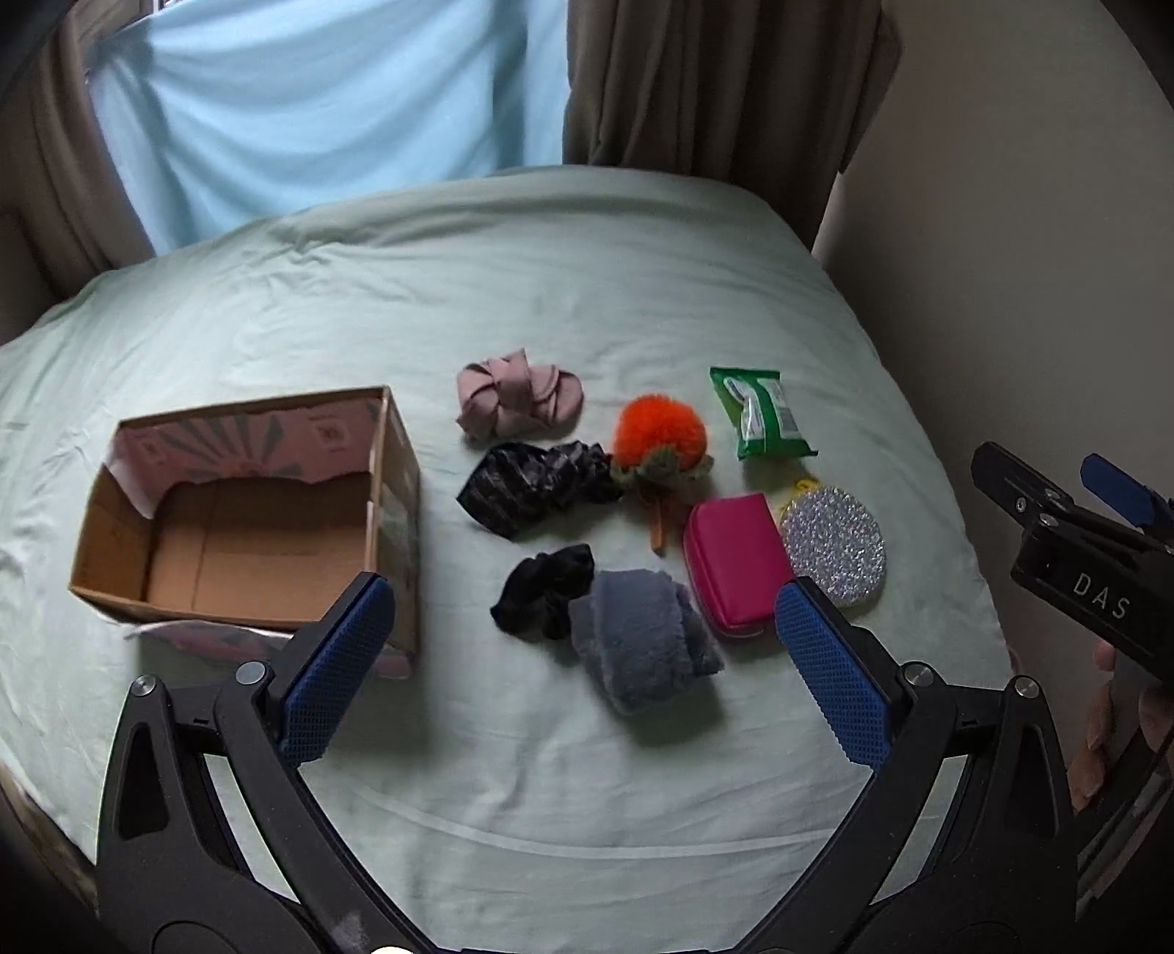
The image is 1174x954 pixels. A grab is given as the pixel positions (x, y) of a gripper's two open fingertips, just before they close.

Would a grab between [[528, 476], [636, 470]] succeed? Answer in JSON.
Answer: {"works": false, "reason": "too_narrow"}

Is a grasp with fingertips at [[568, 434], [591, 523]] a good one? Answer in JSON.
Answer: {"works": true}

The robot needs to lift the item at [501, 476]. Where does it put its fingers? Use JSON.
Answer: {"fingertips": [[565, 432], [602, 520]]}

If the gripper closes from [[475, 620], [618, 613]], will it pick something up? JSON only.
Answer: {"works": false, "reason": "finger_hits_object"}

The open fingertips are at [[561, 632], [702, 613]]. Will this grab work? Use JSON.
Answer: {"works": true}

